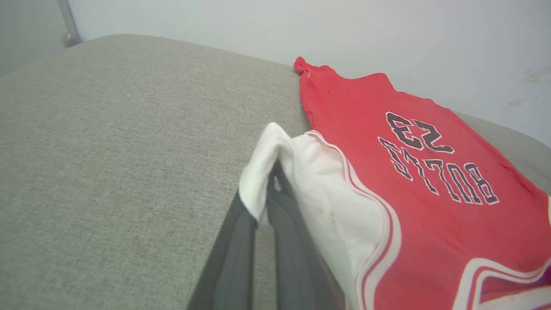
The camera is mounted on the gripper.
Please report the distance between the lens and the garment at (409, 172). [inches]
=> Maybe 9.6 in.
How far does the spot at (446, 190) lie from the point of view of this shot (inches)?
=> 9.3 in.
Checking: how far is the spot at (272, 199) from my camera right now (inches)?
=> Somewhere near 3.0 in.
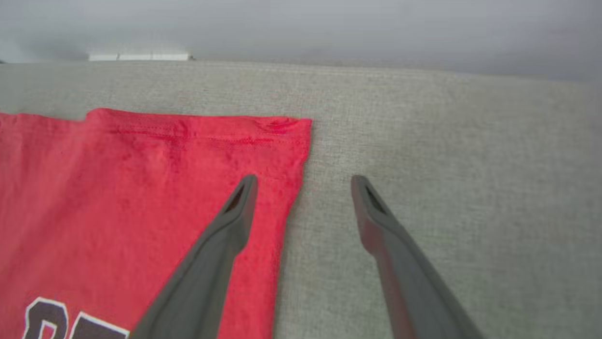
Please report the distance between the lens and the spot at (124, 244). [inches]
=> Maybe 6.9 in.
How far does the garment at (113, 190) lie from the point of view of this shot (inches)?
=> 7.4 in.
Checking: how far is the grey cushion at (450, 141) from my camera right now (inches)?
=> Somewhere near 6.4 in.
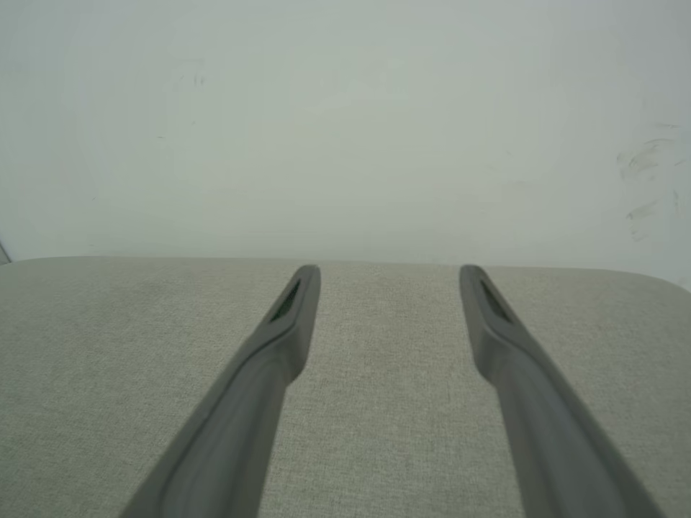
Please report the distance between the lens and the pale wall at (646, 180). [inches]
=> Maybe 20.3 in.
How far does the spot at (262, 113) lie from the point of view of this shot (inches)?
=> 24.1 in.
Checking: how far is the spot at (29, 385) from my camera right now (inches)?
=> Somewhere near 13.4 in.
